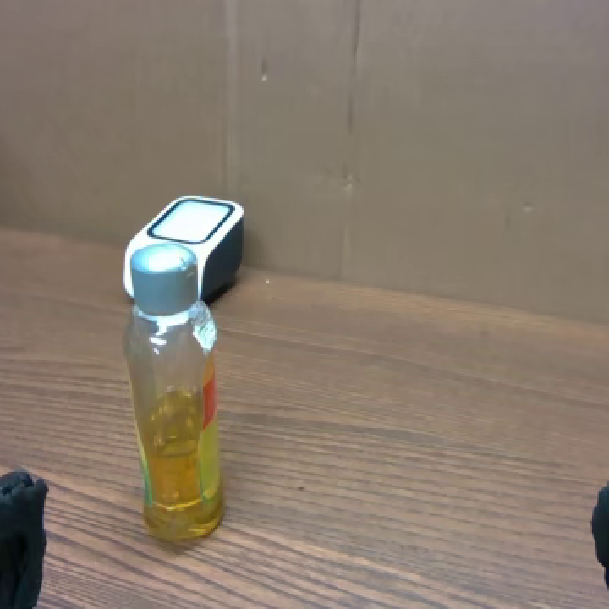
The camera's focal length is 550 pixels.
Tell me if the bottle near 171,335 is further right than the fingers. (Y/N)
N
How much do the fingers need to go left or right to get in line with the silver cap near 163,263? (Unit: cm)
8.0 cm to the left
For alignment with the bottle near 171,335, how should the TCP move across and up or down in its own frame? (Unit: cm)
7.9 cm to the left, 5.3 cm down
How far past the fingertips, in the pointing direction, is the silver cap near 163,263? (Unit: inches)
6.5 in
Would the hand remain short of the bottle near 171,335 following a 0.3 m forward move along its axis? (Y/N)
N
